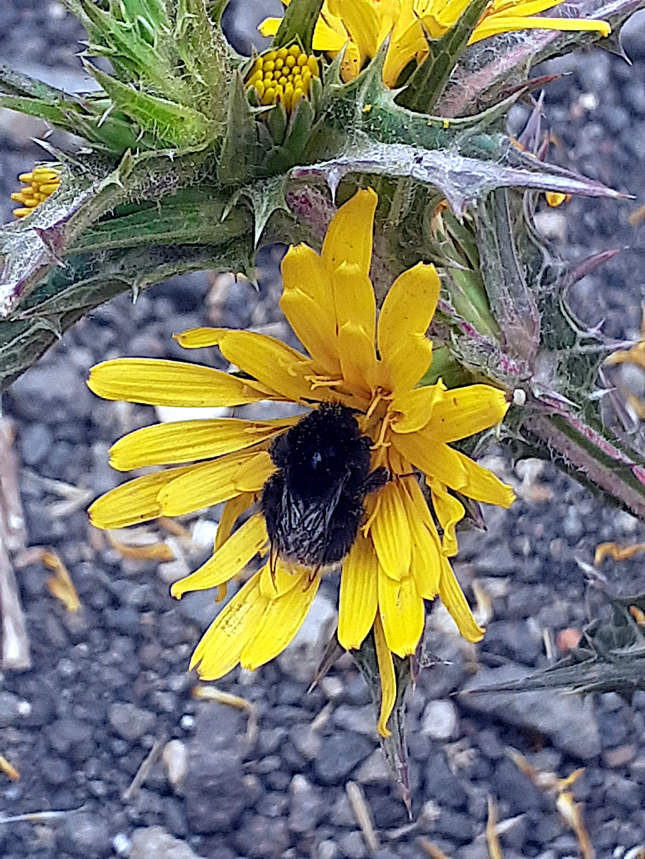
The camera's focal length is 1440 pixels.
[INFO] camera depth of the pebble at (538, 712) (centimeters): 20.2
[INFO] camera depth of the yellow petal at (191, 441) (centimeters): 14.1
[INFO] camera depth of the black bumblebee at (318, 487) (centimeters): 13.2
[INFO] camera depth of the yellow flower at (243, 459) (centimeters): 14.1
[INFO] camera depth of the small stone at (340, 756) (centimeters): 20.2
[INFO] camera depth of the spot at pixel (30, 668) (centimeters): 20.9
